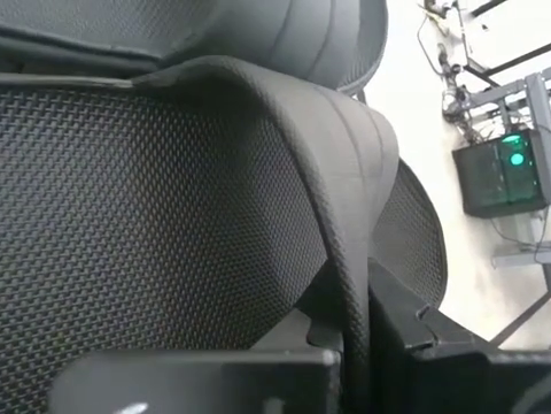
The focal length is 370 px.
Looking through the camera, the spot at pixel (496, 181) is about 2.2 m away.
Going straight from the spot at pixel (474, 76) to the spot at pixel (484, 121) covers 0.4 m.
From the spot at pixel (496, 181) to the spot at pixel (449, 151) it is 0.4 m.
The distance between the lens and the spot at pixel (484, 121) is 2.5 m.
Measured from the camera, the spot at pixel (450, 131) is 2.5 m away.
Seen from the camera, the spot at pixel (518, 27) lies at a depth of 2.6 m.
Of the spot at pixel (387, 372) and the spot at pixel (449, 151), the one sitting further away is the spot at pixel (449, 151).
